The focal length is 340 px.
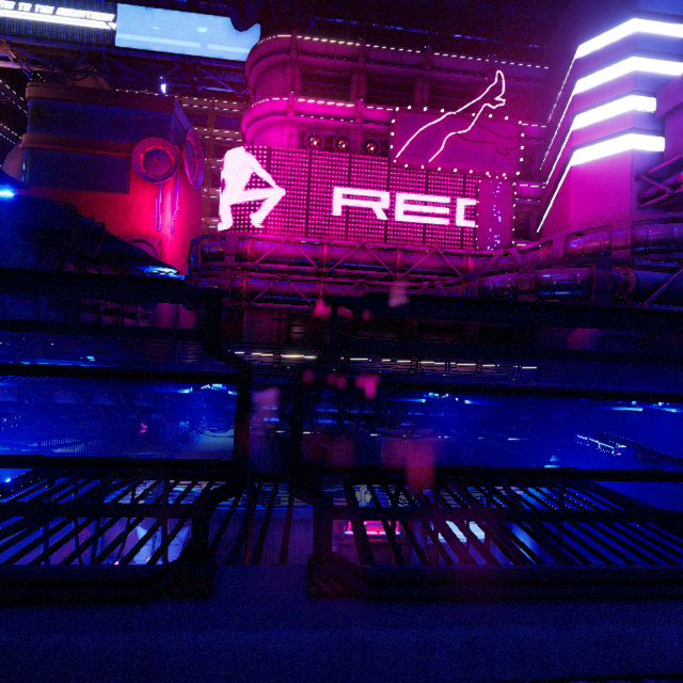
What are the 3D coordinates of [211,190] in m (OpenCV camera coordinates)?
(-20.00, -23.30, 52.69)

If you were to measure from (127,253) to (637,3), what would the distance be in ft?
117

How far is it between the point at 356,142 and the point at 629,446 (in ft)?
91.0

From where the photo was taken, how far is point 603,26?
23.0m

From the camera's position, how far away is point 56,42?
98.9ft

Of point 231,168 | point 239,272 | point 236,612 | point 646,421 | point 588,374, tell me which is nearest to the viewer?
point 236,612

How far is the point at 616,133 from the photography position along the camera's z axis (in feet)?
73.0

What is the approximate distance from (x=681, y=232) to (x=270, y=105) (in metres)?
26.2

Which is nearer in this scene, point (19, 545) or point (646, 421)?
point (646, 421)

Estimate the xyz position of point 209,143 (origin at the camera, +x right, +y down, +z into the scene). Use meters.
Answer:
(-20.66, -31.03, 53.53)

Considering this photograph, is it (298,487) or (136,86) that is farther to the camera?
(136,86)

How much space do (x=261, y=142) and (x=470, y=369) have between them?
2377 cm

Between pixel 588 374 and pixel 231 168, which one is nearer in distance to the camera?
pixel 588 374

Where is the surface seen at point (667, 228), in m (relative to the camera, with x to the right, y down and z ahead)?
(15.68, -5.41, 16.42)

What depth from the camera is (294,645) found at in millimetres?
1224

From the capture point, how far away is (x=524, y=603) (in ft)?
4.70

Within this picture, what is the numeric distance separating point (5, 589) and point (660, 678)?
249cm

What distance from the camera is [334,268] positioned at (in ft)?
81.0

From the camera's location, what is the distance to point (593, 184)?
22922 mm

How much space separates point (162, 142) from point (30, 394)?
27198 millimetres

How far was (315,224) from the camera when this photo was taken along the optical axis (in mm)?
24266

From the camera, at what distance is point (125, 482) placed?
123 inches

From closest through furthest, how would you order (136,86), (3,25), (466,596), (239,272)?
1. (466,596)
2. (239,272)
3. (3,25)
4. (136,86)
